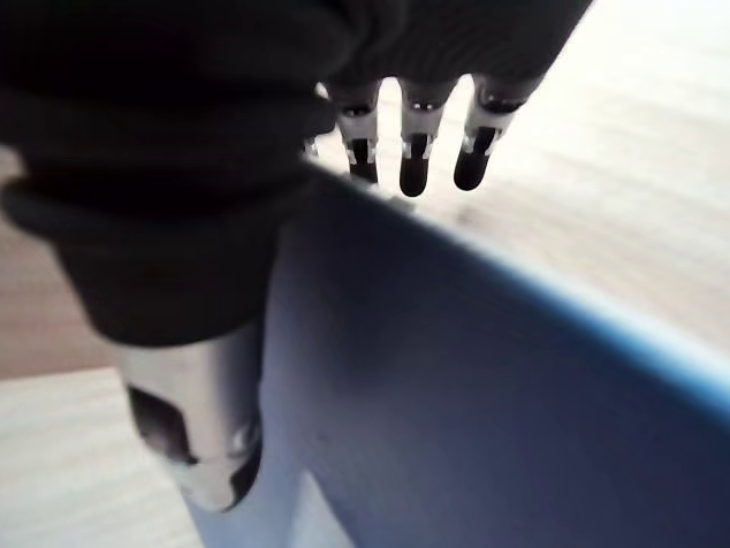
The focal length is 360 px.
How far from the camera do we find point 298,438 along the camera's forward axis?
11.6 cm

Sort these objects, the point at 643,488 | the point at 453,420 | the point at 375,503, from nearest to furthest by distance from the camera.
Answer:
the point at 643,488, the point at 453,420, the point at 375,503

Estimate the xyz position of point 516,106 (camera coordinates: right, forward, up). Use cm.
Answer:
(5.0, 12.8, 5.6)

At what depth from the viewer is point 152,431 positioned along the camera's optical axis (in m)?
0.072

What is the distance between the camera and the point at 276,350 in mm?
115

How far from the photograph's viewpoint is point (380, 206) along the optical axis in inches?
2.94

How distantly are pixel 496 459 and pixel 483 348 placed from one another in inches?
0.82

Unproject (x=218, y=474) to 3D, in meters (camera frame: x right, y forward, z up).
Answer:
(-0.034, 0.080, -0.046)

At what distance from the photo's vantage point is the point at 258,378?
8.0cm

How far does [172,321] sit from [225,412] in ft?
0.084

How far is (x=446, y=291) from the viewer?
0.068m

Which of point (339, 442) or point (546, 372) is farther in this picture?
point (339, 442)

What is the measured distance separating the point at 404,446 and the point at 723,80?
0.869ft

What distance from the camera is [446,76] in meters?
0.087

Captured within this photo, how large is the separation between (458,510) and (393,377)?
29mm

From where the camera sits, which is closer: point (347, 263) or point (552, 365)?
point (552, 365)

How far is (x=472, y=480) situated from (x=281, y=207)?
6.3 centimetres

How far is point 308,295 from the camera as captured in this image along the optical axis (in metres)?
0.099

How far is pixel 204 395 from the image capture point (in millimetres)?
70

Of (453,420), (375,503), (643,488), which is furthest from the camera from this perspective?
(375,503)

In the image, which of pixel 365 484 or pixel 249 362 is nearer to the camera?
pixel 249 362

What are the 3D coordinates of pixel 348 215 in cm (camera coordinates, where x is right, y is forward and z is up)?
(-0.4, 8.4, 1.3)
